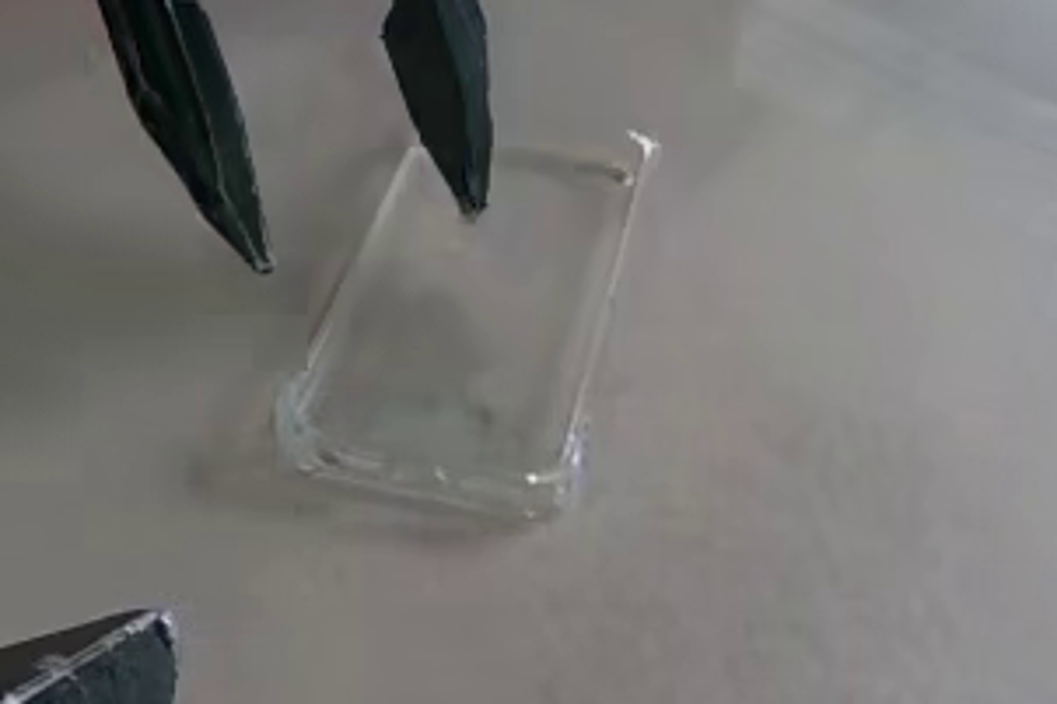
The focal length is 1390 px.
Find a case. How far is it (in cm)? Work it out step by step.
Pixel: (453, 330)
Edge pixels: (340, 274), (602, 339)
Size in pixels = sqrt((602 - 340)^2 + (339 - 274)^2) = 270 px
Physical size: about 6.0 cm
Depth = focal length * physical size / size in pixels = 1390 * 6.0 / 270 = 30.9 cm
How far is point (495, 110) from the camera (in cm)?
34.2
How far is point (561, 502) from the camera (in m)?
0.265
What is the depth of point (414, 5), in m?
0.287
